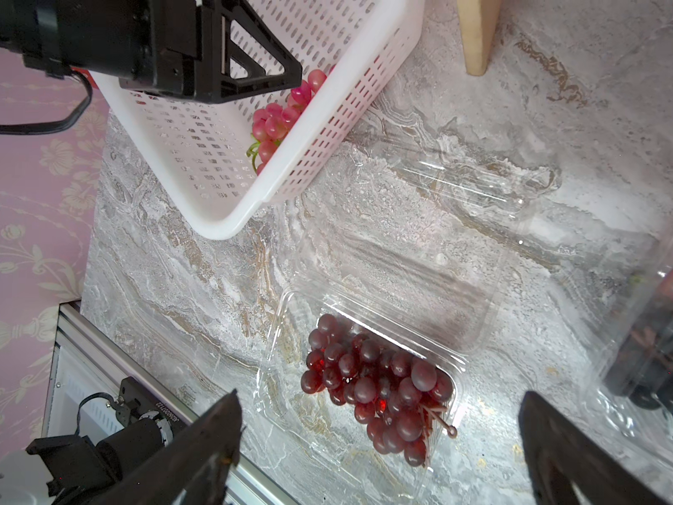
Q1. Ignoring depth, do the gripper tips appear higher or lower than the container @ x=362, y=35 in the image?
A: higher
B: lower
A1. B

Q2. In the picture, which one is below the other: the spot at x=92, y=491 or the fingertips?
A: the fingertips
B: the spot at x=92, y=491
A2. B

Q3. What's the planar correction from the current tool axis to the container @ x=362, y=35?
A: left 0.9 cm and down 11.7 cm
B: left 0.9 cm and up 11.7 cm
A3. B

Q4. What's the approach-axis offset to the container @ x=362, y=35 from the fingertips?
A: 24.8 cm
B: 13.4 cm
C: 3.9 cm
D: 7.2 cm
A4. B

